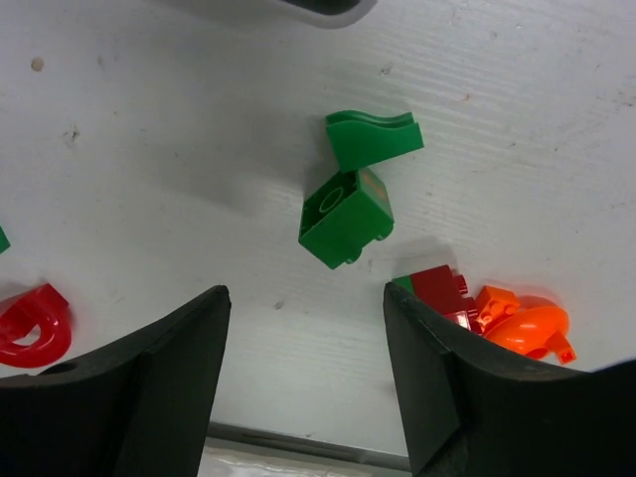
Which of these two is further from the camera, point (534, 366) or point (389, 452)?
point (389, 452)

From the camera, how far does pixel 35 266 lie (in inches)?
7.76

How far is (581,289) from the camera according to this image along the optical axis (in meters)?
0.194

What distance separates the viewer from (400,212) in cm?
17.3

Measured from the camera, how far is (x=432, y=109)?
149mm

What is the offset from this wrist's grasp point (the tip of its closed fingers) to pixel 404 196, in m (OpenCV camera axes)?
(0.042, -0.039, 0.020)

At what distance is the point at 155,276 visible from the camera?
0.650 ft

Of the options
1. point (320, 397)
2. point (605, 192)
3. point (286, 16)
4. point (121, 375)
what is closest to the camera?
point (121, 375)

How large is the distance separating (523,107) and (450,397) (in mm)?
121

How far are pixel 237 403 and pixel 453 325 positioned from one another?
0.652 ft

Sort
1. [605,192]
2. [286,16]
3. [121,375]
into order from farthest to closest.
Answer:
[605,192] → [286,16] → [121,375]

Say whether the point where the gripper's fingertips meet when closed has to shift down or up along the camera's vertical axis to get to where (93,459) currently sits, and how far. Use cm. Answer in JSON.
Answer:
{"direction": "down", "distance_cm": 1.7}

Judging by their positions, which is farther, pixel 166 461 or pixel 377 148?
pixel 377 148

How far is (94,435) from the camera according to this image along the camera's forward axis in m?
0.061

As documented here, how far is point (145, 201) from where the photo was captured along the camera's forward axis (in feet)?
0.573

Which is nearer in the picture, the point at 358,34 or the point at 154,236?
the point at 358,34

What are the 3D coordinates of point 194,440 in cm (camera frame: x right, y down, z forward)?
(-3.4, 5.4, 10.6)

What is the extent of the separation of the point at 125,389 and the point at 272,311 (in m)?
0.140

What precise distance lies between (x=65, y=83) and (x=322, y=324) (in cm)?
15.8

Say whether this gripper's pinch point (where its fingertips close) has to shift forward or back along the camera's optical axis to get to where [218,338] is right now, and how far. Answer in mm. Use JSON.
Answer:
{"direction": "back", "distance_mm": 19}

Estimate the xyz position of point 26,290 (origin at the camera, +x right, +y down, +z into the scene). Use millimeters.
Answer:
(-156, 26, 206)

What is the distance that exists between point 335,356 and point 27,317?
0.164m

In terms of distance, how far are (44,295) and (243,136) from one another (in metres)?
0.140

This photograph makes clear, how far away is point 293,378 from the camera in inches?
9.39

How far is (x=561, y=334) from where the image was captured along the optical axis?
0.189 meters

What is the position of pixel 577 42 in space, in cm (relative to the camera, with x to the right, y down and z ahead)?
(8.9, -6.9, 13.4)

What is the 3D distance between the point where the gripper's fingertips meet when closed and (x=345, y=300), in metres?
0.058
